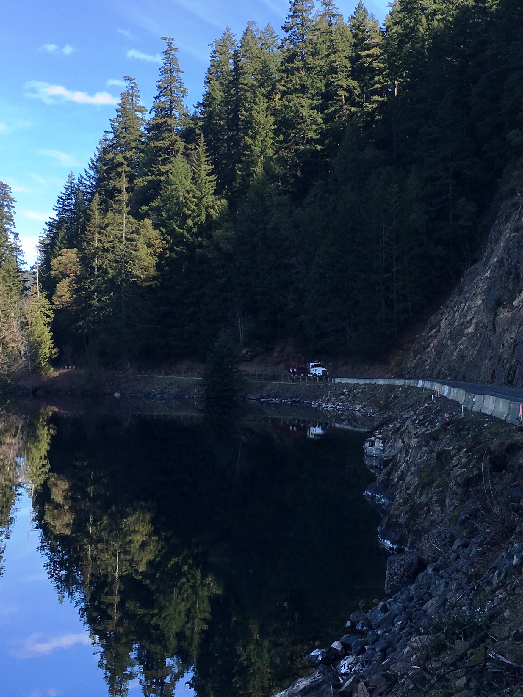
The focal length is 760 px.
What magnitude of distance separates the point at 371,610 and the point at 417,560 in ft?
6.98

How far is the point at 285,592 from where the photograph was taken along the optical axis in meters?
17.9

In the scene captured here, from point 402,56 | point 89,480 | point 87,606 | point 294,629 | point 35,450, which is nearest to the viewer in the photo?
point 294,629

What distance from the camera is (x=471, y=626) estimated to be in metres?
7.96

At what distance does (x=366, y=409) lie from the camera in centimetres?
5049

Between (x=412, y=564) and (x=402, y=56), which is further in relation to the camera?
(x=402, y=56)

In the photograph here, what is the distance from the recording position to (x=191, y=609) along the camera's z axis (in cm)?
1740

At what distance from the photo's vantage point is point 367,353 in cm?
6225

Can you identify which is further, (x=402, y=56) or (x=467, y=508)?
(x=402, y=56)

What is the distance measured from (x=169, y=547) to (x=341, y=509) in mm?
6210

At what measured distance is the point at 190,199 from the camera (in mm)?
78719

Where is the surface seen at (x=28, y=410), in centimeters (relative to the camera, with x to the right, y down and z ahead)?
(-1965, 508, 6651)

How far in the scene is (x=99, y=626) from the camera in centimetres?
1694

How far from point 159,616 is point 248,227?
196 feet

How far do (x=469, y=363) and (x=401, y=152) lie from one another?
2995 cm

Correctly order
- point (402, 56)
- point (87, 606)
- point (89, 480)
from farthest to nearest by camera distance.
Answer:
1. point (402, 56)
2. point (89, 480)
3. point (87, 606)

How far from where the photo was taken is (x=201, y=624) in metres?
16.5

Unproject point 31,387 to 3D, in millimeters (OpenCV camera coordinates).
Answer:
(-23940, 3881, 81833)

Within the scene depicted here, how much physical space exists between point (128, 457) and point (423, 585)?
86.0 feet

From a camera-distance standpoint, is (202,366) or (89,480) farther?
(202,366)

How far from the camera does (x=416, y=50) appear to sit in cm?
6614

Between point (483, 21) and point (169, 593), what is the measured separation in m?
55.4

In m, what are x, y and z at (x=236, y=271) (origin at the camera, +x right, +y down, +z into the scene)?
(-2.36, -7.61, 74.06)
